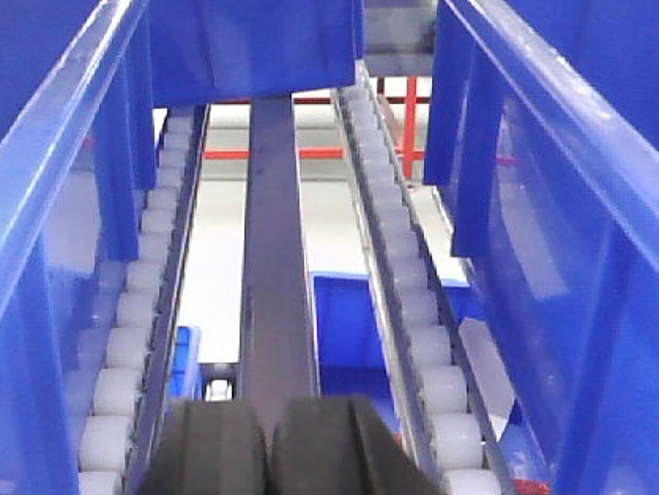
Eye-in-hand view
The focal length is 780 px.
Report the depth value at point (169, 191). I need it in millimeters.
561mm.
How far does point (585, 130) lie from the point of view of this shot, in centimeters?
27cm.
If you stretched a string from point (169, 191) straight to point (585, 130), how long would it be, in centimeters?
35cm.
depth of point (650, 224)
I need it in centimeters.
22cm.
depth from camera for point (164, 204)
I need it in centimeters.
55cm.
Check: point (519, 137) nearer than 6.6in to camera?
No.
